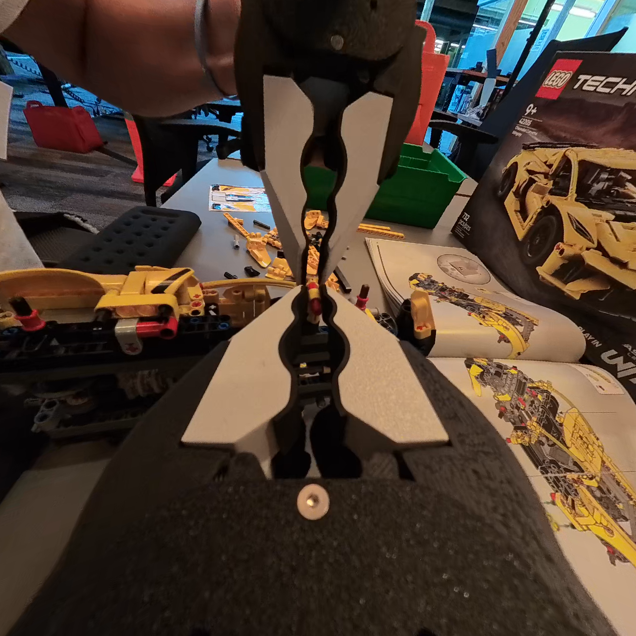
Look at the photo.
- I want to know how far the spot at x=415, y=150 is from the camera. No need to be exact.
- 61 cm.
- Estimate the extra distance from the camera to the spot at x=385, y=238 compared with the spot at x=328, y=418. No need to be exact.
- 26 cm.
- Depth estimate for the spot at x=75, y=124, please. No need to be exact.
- 231 cm.
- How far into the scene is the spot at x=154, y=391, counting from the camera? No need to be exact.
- 16 cm.
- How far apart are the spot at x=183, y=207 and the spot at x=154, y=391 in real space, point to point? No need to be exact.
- 39 cm.
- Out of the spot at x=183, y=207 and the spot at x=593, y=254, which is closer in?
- The spot at x=593, y=254.
